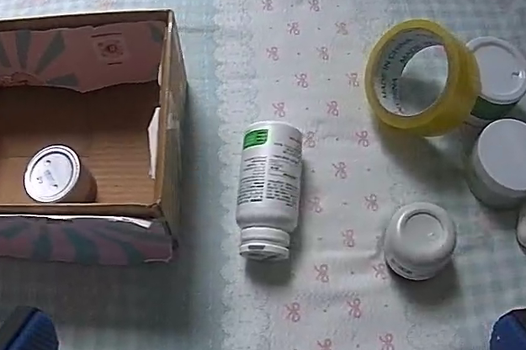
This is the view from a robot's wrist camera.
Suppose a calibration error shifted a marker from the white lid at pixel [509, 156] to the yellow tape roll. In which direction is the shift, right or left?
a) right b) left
b)
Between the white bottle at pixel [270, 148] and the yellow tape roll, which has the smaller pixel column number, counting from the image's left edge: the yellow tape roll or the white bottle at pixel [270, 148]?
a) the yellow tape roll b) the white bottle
b)
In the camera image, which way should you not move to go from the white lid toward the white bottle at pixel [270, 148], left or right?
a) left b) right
b)
